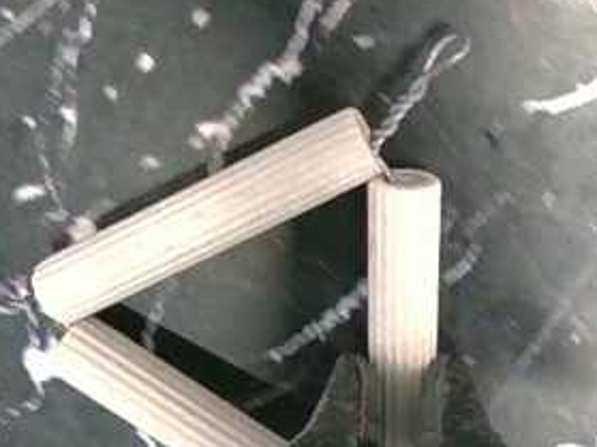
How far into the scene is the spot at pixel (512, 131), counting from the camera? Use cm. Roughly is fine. Approximately 14 centimetres
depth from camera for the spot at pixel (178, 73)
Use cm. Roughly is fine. Approximately 14 centimetres
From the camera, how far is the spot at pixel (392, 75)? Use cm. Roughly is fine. Approximately 14 centimetres
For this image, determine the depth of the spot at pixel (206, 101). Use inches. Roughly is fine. Approximately 6 inches
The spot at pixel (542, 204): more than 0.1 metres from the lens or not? Yes
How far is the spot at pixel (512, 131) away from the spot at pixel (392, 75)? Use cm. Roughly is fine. Approximately 2 centimetres
